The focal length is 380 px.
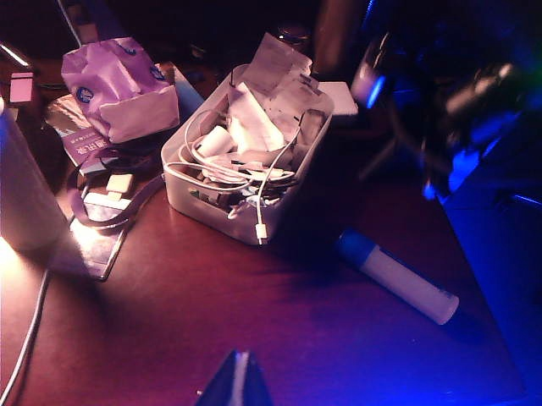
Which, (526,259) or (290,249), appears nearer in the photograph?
(290,249)

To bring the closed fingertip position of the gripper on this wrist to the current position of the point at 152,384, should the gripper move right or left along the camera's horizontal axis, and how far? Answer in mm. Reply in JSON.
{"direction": "left", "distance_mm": 113}

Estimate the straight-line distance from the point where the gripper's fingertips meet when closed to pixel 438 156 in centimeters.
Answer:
29.4

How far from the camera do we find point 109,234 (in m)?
0.456

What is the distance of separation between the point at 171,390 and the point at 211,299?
0.321 ft

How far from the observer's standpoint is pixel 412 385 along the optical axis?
411 mm

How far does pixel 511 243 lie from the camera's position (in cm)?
146.4

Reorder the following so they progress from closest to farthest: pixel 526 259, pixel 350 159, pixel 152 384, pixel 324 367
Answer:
1. pixel 152 384
2. pixel 324 367
3. pixel 350 159
4. pixel 526 259

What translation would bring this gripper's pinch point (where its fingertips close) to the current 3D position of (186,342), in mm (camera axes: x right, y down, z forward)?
(-86, 107, 307)

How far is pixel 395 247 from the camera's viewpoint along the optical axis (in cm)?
50.8

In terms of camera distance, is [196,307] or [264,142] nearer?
[196,307]

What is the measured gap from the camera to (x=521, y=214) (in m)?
1.552

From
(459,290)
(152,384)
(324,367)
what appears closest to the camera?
(152,384)

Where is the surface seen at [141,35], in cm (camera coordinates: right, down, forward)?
(-23.7, -29.0, 66.7)

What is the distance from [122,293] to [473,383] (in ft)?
1.296

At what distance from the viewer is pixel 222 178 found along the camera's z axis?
17.28 inches

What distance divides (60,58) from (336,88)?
1.464 ft

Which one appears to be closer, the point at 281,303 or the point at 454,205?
the point at 281,303

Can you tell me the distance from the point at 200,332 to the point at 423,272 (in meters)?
0.284

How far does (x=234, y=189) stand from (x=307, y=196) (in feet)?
0.487

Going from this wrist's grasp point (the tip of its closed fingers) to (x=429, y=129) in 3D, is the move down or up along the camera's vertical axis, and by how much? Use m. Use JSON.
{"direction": "up", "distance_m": 0.105}

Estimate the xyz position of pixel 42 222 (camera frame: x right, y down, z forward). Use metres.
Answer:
(-0.252, 0.020, 0.413)

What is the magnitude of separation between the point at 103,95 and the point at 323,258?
34.0cm

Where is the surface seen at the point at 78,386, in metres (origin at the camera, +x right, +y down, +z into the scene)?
(-0.189, 0.174, 0.365)

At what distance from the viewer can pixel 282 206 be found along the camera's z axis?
45.3cm

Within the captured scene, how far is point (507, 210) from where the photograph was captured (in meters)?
1.557

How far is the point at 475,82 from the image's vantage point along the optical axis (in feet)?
1.053
